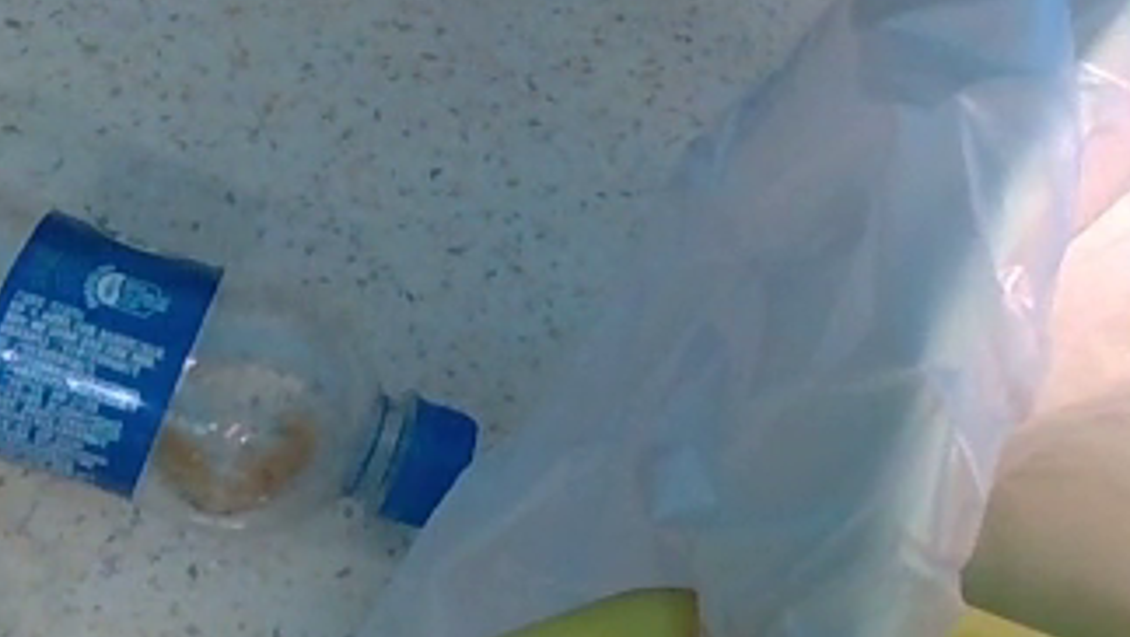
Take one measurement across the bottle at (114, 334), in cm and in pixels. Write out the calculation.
Actual size ≈ 5.1 cm
Edge pixels: (77, 474), (136, 251)
Size in pixels = sqrt((136 - 77)^2 + (474 - 251)^2) = 231 px
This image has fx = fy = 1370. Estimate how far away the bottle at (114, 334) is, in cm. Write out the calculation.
Depth = focal length * actual size / size in pixels = 1370 * 5.1 / 231 = 30.2 cm
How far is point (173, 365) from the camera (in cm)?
30.1
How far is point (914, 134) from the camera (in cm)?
10.1
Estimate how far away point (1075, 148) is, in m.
0.101
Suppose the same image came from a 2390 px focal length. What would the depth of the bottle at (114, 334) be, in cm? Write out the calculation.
Depth = focal length * actual size / size in pixels = 2390 * 5.1 / 231 = 52.8 cm
